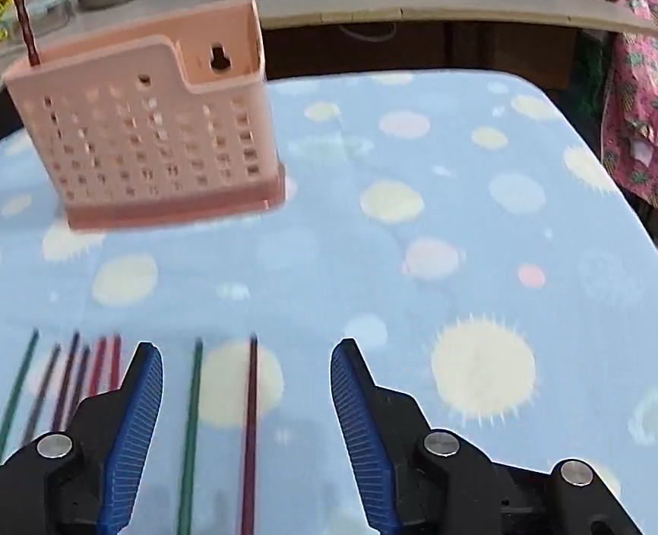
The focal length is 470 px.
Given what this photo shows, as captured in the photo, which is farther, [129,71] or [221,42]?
[221,42]

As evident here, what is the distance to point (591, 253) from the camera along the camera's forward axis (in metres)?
0.302

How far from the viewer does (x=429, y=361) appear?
0.847 feet

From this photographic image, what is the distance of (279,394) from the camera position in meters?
0.250

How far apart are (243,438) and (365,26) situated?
2.210 ft

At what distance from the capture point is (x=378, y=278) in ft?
0.985

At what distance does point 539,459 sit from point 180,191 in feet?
0.970

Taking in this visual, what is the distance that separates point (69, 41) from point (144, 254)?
0.182m

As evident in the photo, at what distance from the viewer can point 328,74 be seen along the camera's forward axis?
76.2 cm

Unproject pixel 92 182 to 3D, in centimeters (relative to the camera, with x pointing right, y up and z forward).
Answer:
(-17.8, 6.5, 32.1)

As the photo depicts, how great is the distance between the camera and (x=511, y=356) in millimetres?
255

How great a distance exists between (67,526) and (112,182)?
12.14 inches

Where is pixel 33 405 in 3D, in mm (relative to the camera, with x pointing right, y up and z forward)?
(-179, -90, 242)

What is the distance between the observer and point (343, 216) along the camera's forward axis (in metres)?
0.343

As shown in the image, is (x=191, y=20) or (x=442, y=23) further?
(x=442, y=23)

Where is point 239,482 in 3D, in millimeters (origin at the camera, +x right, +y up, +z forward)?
(-41, -109, 216)

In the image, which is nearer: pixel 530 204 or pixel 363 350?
pixel 363 350

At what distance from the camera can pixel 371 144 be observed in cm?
40.6

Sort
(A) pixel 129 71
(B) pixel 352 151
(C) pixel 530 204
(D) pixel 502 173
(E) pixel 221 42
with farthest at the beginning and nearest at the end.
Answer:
(B) pixel 352 151
(D) pixel 502 173
(C) pixel 530 204
(E) pixel 221 42
(A) pixel 129 71

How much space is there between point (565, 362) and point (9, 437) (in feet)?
1.097

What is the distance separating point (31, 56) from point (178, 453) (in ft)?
0.998

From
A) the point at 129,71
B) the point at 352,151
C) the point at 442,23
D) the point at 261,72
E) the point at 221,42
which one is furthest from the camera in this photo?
the point at 442,23

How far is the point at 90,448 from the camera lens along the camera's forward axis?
74 millimetres
